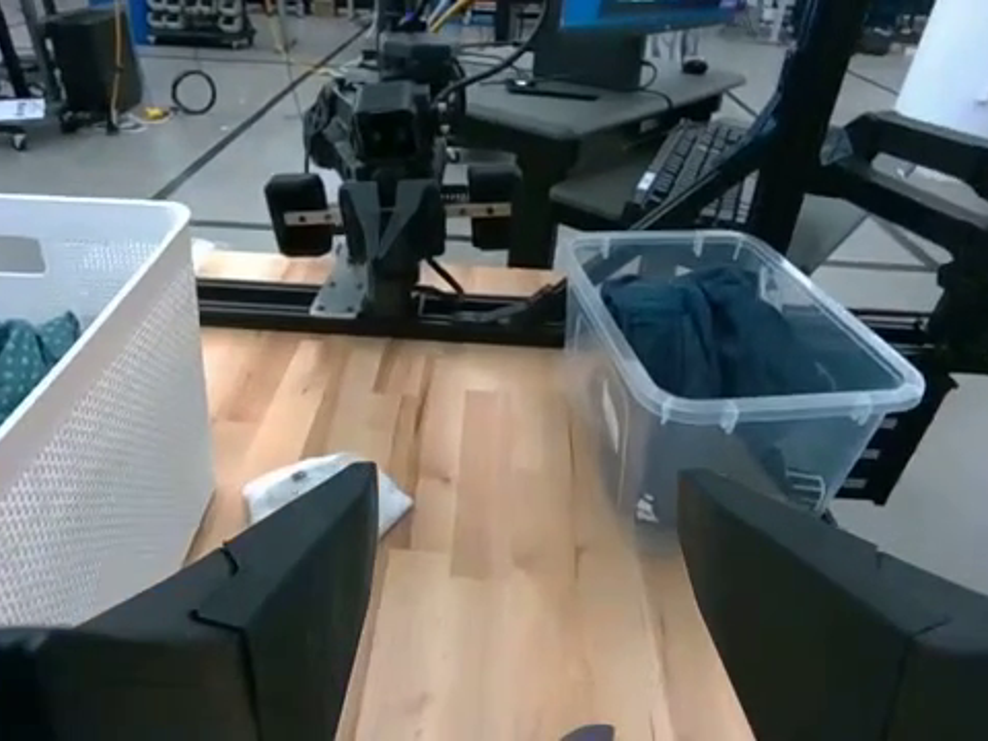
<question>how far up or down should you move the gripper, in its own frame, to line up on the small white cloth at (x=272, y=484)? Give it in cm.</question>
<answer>The up/down move of the end effector in its own frame that lines it up with the small white cloth at (x=272, y=484) is 17.8 cm down.</answer>
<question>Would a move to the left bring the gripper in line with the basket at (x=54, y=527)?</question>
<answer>yep</answer>
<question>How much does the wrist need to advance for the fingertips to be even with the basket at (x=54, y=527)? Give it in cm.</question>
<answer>The basket at (x=54, y=527) lies ahead of the gripper tips, along the gripper axis, by 14.1 cm.</answer>
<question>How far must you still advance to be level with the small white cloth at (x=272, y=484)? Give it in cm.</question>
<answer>For the fingertips to be even with the small white cloth at (x=272, y=484), the arm must advance 32.0 cm.</answer>
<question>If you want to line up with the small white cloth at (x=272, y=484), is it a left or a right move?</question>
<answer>In this image, the small white cloth at (x=272, y=484) sits on the gripper's left.</answer>
